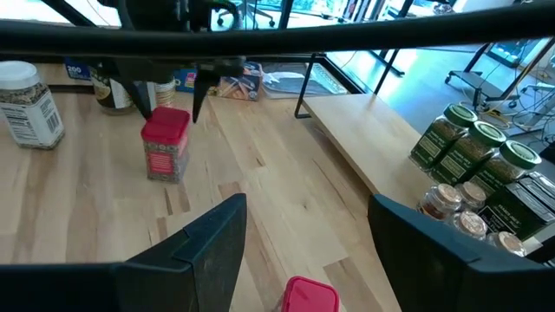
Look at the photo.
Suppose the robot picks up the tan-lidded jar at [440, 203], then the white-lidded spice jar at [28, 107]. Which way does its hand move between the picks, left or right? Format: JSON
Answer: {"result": "left"}
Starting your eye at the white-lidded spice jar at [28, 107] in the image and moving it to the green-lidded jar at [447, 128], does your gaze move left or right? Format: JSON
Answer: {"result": "right"}
